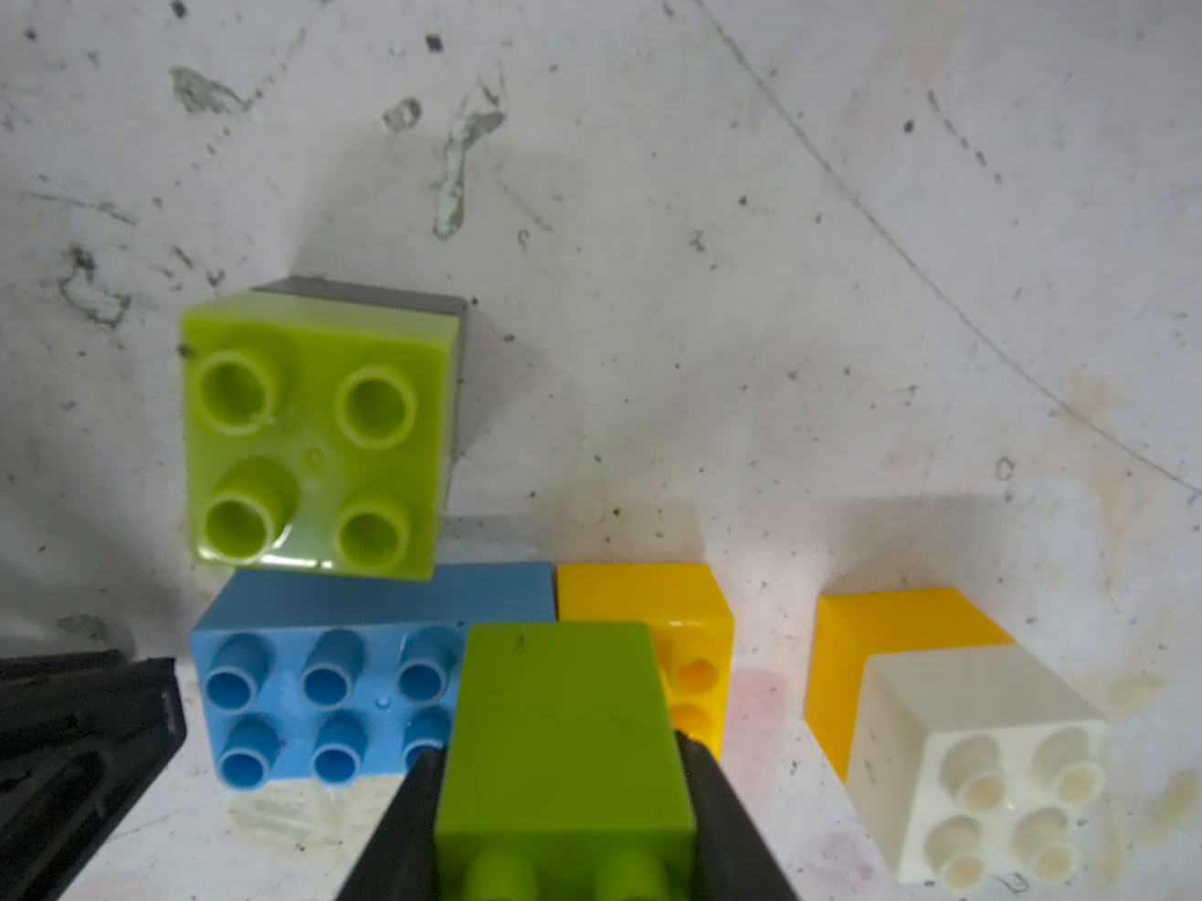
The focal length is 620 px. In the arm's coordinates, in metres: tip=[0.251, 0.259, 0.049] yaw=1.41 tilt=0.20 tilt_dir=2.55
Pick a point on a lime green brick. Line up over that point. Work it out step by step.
Lime green brick: pixel (564, 815)
Spot straight below the gripper: (557, 787)
Gap right in the image: about 0.000 m
Gap up in the image: about 0.008 m (measured parallel to the ground, though from here the point appears below the landing spot)
Image right, in the arm's axes = (cos(yaw), sin(yaw)) = (cos(1.41), sin(1.41)) = (0.160, 0.987)
Image up, in the arm's axes = (-sin(yaw), cos(yaw)) = (-0.987, 0.160)
Move = gap right * image right + gap up * image up = 0.000 * (0.160, 0.987) + 0.008 * (-0.987, 0.160) = (-0.008, 0.001) m
New position = tip + move = (0.251, 0.259) + (-0.008, 0.001) = (0.243, 0.260) m
Length of the move = sqrt((-0.008)^2 + 0.001^2) = 0.008 m
Lined up to begin with (within 0.02 m)? 0.008 < 0.02, so yes
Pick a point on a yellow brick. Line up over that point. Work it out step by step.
Yellow brick: pixel (634, 601)
Spot straight below the gripper: (557, 787)
Gap right in the image: about 0.017 m
Gap up in the image: about 0.014 m
Image right, in the arm's axes = (cos(yaw), sin(yaw)) = (cos(1.41), sin(1.41)) = (0.160, 0.987)
Image up, in the arm's axes = (-sin(yaw), cos(yaw)) = (-0.987, 0.160)
Move = gap right * image right + gap up * image up = 0.017 * (0.160, 0.987) + 0.014 * (-0.987, 0.160) = (-0.011, 0.019) m
New position = tip + move = (0.251, 0.259) + (-0.011, 0.019) = (0.240, 0.278) m
Length of the move = sqrt((-0.011)^2 + 0.019^2) = 0.022 m
Lined up to begin with (within 0.02 m)? 0.022 >= 0.02, so no
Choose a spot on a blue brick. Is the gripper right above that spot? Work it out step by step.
Blue brick: pixel (351, 596)
Spot straight below the gripper: (557, 787)
Gap right in the image: about -0.034 m
Gap up in the image: about 0.019 m
Image right, in the arm's axes = (cos(yaw), sin(yaw)) = (cos(1.41), sin(1.41)) = (0.160, 0.987)
Image up, in the arm's axes = (-sin(yaw), cos(yaw)) = (-0.987, 0.160)
Move = gap right * image right + gap up * image up = -0.034 * (0.160, 0.987) + 0.019 * (-0.987, 0.160) = (-0.024, -0.031) m
New position = tip + move = (0.251, 0.259) + (-0.024, -0.031) = (0.227, 0.228) m
Length of the move = sqrt((-0.024)^2 + (-0.031)^2) = 0.039 m
Lined up (within 0.02 m)? 0.039 >= 0.02, so no
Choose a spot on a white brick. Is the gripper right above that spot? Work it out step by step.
White brick: pixel (985, 749)
Spot straight below the gripper: (557, 787)
Gap right in the image: about 0.069 m
Gap up in the image: about 0.003 m
Image right, in the arm's axes = (cos(yaw), sin(yaw)) = (cos(1.41), sin(1.41)) = (0.160, 0.987)
Image up, in the arm's axes = (-sin(yaw), cos(yaw)) = (-0.987, 0.160)
Move = gap right * image right + gap up * image up = 0.069 * (0.160, 0.987) + 0.003 * (-0.987, 0.160) = (0.008, 0.069) m
New position = tip + move = (0.251, 0.259) + (0.008, 0.069) = (0.259, 0.328) m
Length of the move = sqrt(0.008^2 + 0.069^2) = 0.069 m
Lined up (within 0.02 m)? 0.069 >= 0.02, so no
